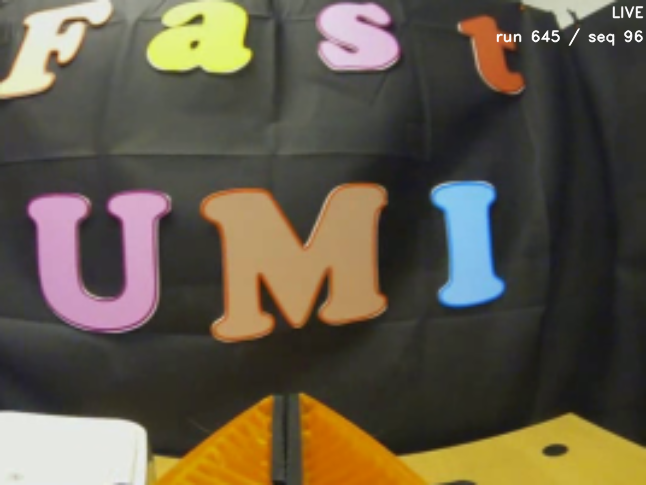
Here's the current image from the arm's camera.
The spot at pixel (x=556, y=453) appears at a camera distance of 499 mm.
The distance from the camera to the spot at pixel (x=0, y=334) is 551 mm.
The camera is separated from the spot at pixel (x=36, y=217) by 586 mm.
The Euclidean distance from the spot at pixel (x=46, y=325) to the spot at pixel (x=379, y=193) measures 721 mm.
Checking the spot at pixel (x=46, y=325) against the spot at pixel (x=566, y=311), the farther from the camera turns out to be the spot at pixel (x=566, y=311).
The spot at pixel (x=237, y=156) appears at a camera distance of 669 mm.
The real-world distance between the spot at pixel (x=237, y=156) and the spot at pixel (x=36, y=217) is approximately 431 mm.
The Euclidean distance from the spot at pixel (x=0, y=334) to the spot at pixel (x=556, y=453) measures 1121 mm.
